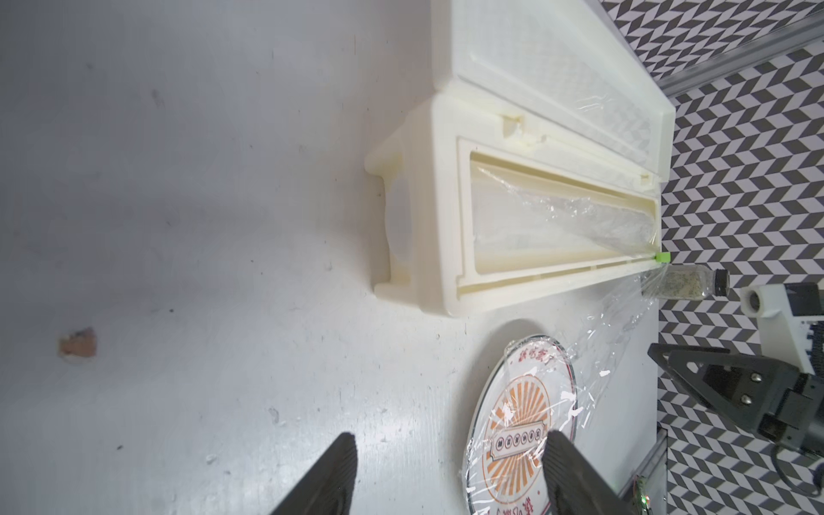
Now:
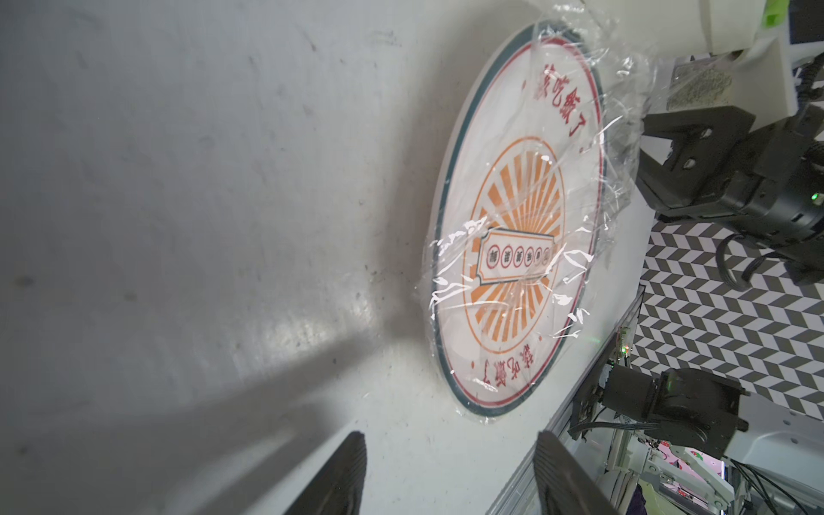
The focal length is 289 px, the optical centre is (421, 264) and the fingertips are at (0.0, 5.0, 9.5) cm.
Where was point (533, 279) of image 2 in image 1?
[529, 450]
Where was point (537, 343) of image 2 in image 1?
[536, 496]
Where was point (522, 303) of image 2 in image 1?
[523, 469]
